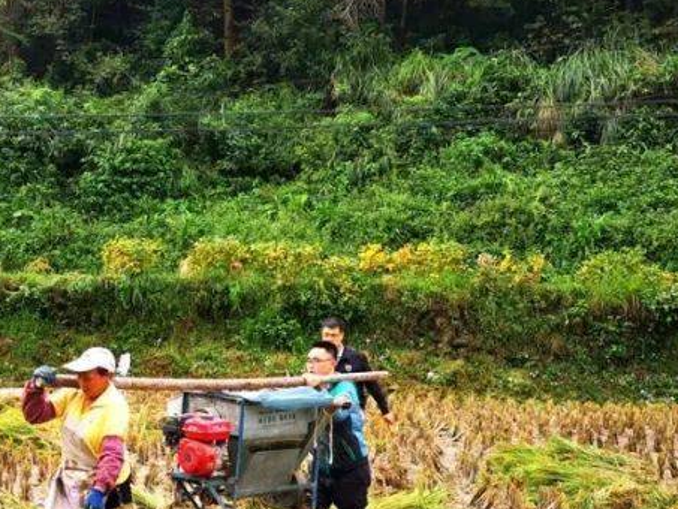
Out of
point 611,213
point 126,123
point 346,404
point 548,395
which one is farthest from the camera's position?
point 126,123

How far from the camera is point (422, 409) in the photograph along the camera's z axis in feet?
38.1

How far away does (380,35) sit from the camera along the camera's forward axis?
24.5 metres

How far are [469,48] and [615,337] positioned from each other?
10.7 m

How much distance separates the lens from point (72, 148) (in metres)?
22.1

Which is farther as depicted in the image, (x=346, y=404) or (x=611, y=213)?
(x=611, y=213)

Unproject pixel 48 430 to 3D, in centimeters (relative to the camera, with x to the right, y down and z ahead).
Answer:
(-254, 154, 909)

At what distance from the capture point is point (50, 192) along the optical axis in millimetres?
21478

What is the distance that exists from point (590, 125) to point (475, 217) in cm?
378

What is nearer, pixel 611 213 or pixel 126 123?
pixel 611 213

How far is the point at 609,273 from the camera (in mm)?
15722

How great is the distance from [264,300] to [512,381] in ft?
12.4

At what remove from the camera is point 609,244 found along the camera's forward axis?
59.1 ft

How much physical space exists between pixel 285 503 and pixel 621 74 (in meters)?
17.5

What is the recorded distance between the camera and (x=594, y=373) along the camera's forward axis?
14.5 metres

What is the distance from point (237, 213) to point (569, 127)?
6605 mm

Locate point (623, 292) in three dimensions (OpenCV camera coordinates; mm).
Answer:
(3806, 539, 14756)

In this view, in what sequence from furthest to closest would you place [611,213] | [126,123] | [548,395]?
[126,123] > [611,213] > [548,395]

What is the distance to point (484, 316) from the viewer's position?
15.0 m

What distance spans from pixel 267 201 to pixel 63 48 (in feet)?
27.2

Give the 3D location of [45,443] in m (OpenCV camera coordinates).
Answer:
(-2.50, 1.61, 8.84)

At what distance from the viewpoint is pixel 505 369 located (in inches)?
578
